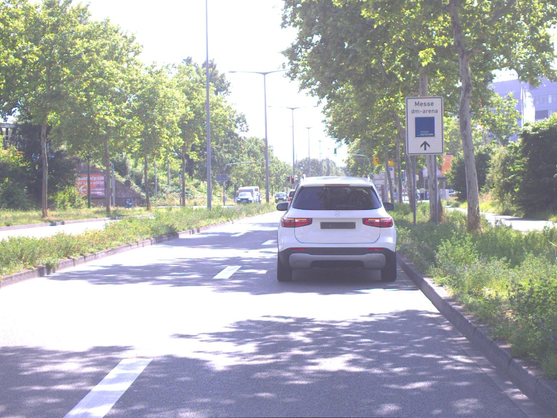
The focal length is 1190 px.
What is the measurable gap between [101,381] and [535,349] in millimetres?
3365

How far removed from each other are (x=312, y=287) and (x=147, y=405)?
9.06 m

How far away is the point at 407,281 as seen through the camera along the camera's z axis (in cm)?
1799

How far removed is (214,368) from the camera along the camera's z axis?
978cm

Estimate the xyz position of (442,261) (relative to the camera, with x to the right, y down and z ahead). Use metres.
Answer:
(2.51, 0.80, 18.21)

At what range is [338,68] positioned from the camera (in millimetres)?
39265

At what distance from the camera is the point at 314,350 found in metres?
10.9

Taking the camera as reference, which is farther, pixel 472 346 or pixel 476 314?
pixel 476 314

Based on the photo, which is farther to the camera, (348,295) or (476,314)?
(348,295)

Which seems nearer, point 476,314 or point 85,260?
point 476,314

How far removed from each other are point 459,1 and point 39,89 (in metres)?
33.8

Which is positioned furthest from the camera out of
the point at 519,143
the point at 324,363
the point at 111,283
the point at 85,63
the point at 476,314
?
the point at 519,143

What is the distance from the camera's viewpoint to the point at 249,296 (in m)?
15.8

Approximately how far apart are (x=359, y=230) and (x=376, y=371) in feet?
25.4

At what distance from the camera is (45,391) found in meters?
8.72

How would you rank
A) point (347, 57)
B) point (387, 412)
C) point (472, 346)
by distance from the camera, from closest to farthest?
point (387, 412) < point (472, 346) < point (347, 57)

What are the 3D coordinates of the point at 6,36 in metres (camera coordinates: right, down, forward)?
(-10.53, -6.62, 46.28)

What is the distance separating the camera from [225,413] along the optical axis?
773 centimetres

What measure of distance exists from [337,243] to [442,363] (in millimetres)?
7321

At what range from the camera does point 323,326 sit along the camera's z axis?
12491mm

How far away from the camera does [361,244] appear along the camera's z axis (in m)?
17.3

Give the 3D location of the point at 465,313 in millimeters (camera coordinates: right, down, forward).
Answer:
(1968, 1092, 12558)

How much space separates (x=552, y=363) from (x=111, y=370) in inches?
138
